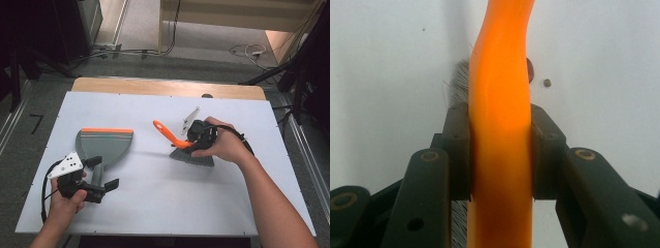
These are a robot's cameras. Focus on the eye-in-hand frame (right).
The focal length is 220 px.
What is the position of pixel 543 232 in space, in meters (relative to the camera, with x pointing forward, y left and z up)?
(0.150, -0.031, -0.071)

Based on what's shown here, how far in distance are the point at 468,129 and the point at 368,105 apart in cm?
9.1

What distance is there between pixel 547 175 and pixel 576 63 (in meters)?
0.106

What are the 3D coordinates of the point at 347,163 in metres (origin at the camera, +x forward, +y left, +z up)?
(0.134, 0.093, -0.025)

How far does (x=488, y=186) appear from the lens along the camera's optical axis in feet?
0.267

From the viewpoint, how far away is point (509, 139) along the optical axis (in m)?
0.082

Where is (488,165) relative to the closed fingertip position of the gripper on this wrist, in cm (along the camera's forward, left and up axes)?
(-3.1, 0.2, -0.9)

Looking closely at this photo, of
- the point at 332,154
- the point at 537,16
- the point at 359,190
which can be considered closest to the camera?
the point at 359,190

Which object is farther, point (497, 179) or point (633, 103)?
point (633, 103)

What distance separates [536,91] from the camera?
0.505ft

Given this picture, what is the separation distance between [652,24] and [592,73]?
0.193 feet

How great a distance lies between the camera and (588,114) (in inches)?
6.24

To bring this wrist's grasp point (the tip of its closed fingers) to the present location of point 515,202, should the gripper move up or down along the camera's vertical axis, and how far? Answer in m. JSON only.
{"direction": "down", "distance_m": 0.022}

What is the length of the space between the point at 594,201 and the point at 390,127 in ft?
0.407

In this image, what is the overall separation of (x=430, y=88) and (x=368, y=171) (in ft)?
0.215

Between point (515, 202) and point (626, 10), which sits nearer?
point (515, 202)

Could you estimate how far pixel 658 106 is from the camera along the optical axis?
166 millimetres

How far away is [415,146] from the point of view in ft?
0.461

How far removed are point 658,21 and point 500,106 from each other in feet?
0.523

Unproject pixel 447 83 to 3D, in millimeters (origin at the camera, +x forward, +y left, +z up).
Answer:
(146, 31, 27)

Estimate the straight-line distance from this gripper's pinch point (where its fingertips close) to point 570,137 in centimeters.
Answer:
6.7

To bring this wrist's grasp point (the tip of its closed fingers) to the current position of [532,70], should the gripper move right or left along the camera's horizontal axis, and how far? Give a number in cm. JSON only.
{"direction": "right", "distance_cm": 2.5}

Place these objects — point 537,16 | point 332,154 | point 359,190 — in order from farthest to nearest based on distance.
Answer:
point 537,16 → point 332,154 → point 359,190

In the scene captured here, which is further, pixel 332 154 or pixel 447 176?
pixel 332 154

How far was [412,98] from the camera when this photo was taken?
142 millimetres

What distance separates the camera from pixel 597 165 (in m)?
0.071

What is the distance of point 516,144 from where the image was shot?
0.083m
